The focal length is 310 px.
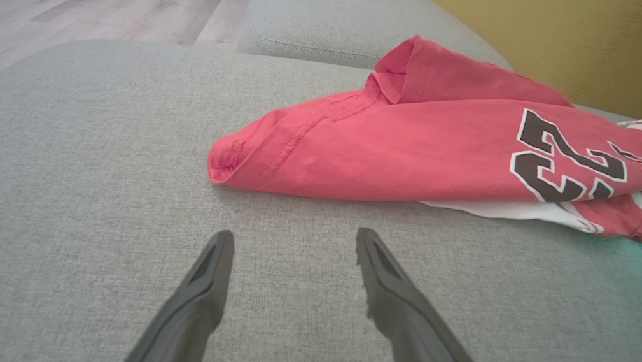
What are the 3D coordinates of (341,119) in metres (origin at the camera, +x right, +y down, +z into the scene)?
(0.015, -0.044, 0.232)

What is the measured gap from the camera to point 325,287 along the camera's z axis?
15.3 centimetres

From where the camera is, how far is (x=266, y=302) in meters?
0.141

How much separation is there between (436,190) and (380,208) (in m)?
0.035

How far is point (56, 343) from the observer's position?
111mm

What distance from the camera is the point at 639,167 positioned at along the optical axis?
24.0cm

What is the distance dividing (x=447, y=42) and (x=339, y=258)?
61.1cm

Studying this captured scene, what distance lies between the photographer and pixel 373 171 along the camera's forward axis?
0.621 ft

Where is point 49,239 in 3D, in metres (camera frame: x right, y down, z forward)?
(-0.138, 0.029, 0.141)

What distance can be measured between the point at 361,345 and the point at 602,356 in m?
0.129

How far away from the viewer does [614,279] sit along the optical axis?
19.4cm

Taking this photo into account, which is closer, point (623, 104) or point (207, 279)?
point (207, 279)

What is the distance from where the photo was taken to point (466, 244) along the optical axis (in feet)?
0.624

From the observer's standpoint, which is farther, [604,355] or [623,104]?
[623,104]

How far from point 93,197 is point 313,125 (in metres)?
0.134

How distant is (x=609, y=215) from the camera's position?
0.721ft

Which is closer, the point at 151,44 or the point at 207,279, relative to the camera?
the point at 207,279

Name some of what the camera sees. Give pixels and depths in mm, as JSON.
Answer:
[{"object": "yellow back cushion", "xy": [553, 25], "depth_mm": 649}, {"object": "jersey", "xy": [396, 153], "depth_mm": 205}]
